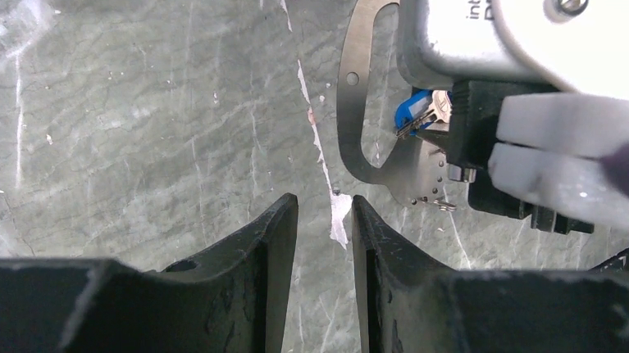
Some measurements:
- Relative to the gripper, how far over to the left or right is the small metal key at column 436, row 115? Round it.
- Right 0.07 m.
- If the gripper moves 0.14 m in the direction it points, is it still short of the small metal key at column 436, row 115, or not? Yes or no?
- No.
